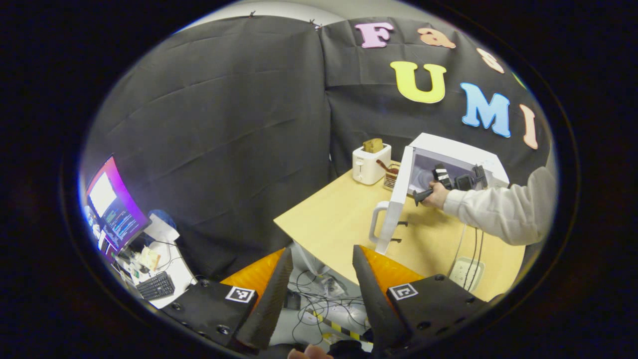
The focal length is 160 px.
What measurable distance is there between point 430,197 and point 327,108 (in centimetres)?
102.1

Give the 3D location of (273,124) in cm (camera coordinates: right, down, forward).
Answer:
(-26.4, -38.5, 86.2)

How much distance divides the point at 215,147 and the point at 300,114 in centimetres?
58.6

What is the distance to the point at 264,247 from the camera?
106.2 centimetres

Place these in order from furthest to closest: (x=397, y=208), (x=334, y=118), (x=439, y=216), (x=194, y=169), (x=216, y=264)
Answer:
1. (x=334, y=118)
2. (x=216, y=264)
3. (x=194, y=169)
4. (x=439, y=216)
5. (x=397, y=208)

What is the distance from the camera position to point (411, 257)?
0.387 metres

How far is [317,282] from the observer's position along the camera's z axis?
970 mm

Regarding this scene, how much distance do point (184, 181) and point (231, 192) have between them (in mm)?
291

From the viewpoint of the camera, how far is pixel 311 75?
35.37 inches

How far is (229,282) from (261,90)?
3.189ft

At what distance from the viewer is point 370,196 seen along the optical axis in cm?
70.5

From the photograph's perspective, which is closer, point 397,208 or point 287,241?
point 397,208

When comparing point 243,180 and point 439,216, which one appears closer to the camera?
point 439,216

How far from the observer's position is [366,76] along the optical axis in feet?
2.745

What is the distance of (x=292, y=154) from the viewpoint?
1023mm

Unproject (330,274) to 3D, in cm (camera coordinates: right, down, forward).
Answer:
(8.9, 80.1, 100.4)

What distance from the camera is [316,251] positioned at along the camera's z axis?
473 millimetres

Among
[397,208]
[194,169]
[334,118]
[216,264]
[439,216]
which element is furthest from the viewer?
[334,118]

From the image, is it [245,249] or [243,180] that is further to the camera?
[245,249]

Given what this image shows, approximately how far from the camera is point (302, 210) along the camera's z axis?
67.2 centimetres

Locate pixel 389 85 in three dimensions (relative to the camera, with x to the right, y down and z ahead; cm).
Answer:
(46.7, -72.0, 78.8)

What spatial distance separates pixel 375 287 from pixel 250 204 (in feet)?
3.107

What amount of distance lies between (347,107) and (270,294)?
4.081 ft
